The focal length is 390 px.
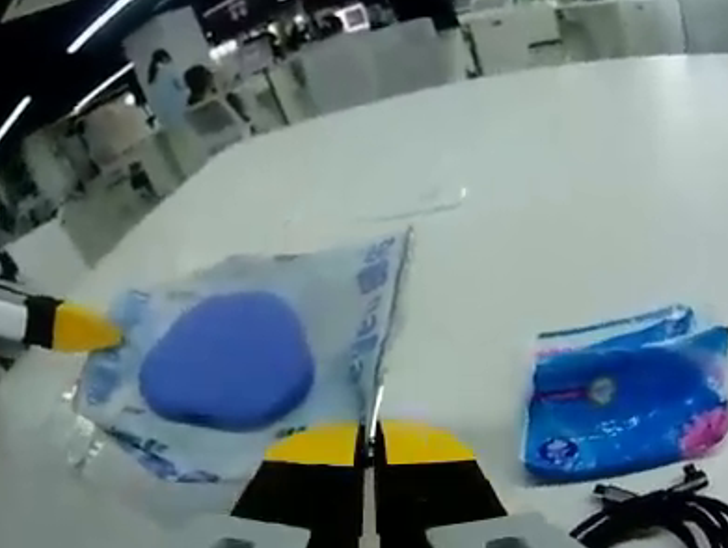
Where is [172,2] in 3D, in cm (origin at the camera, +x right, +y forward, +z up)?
(-242.0, 362.8, 333.6)

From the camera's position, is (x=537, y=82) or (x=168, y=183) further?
(x=168, y=183)

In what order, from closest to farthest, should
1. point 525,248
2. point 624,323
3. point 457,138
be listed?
point 624,323, point 525,248, point 457,138

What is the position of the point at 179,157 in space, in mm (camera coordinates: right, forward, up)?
(-1785, 3393, 1099)

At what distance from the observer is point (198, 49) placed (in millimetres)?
3907

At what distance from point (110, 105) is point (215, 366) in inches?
202.98

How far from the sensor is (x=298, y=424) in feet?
0.48

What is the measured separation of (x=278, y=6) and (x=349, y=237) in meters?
3.53

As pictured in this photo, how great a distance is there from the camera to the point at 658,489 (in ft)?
0.46

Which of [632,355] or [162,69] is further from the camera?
[162,69]

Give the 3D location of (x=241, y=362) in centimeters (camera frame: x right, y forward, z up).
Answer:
(-5.6, 17.2, -4.1)

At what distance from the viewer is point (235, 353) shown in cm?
17.7

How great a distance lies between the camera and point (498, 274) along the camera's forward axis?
12.60 inches

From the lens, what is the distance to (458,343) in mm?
279

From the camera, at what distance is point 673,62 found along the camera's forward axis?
0.60 meters

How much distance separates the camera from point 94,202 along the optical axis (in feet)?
13.05

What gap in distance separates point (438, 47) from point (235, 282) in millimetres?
1101

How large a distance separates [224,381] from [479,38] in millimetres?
3071

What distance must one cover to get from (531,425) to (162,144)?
14.502 ft

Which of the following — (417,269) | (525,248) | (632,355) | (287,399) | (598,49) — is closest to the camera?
(287,399)

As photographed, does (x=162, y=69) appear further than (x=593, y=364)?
Yes

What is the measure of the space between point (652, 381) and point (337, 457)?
0.19 meters

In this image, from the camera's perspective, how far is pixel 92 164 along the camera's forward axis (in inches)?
158.68
